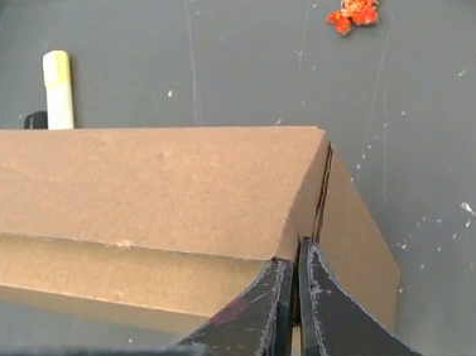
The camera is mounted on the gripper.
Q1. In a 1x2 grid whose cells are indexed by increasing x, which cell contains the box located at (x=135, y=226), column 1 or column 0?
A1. Column 0.

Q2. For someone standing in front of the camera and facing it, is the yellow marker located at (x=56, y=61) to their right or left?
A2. Right.

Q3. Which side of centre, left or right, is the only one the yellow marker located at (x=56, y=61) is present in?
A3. Left.

